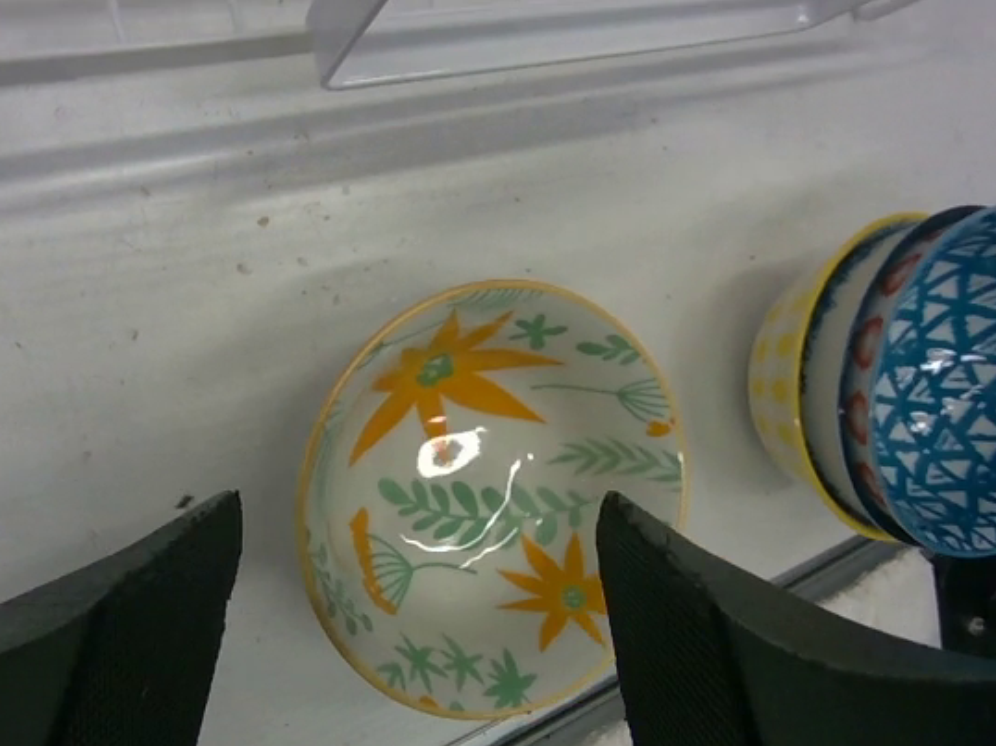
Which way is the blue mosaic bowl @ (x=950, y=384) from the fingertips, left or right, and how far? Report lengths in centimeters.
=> right 20.9 centimeters
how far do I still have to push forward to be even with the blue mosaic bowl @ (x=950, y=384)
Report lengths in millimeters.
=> 121 millimeters
